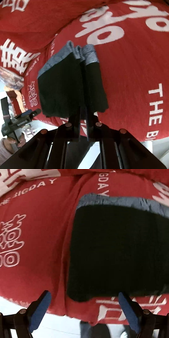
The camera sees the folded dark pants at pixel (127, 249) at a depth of 14.1 centimeters.
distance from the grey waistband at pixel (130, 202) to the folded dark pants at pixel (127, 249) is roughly 9.2 centimeters
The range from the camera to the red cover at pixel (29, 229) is 24.2 centimeters.
